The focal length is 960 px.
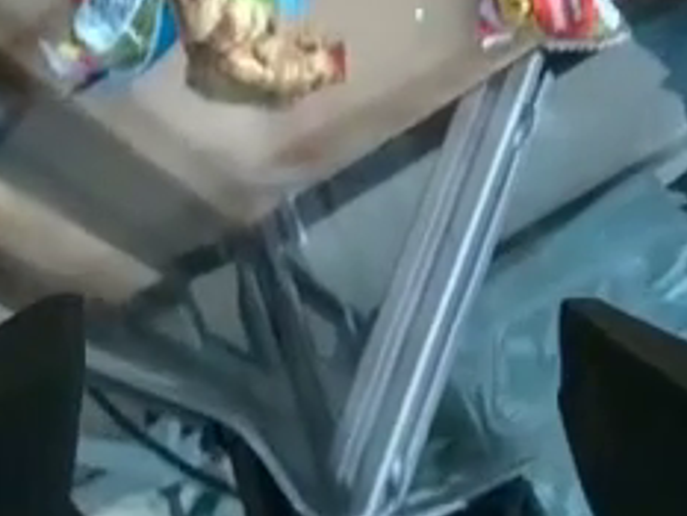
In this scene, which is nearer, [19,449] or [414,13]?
[19,449]

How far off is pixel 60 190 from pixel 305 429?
94 mm

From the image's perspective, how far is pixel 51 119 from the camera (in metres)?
0.237

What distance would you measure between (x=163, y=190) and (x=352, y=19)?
78 millimetres

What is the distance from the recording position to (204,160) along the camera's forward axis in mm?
280

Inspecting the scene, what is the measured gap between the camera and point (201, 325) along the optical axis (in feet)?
0.959

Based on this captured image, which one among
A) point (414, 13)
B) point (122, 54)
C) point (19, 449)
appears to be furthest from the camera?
point (414, 13)

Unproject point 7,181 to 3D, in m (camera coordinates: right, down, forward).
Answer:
(-0.086, -0.019, 0.236)

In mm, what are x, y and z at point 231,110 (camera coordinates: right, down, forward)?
(-32, -42, 265)

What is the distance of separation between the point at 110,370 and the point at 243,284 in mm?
48

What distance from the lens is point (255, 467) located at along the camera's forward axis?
0.259 metres

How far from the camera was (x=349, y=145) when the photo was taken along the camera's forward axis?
0.292 metres

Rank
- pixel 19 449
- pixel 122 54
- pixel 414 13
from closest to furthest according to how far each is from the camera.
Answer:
pixel 19 449, pixel 122 54, pixel 414 13

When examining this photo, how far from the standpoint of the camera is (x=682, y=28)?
31.1 cm

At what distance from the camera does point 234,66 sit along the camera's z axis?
0.570 feet

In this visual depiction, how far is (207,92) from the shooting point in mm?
184

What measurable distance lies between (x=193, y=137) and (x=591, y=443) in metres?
0.192

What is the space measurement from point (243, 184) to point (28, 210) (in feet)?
0.232

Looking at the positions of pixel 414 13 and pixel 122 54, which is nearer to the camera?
pixel 122 54

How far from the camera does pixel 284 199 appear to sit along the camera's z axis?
29.9 cm

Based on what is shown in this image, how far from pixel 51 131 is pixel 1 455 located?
0.180 meters

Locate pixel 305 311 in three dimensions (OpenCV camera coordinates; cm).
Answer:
(-1.2, 1.5, 28.8)

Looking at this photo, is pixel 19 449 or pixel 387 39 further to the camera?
pixel 387 39
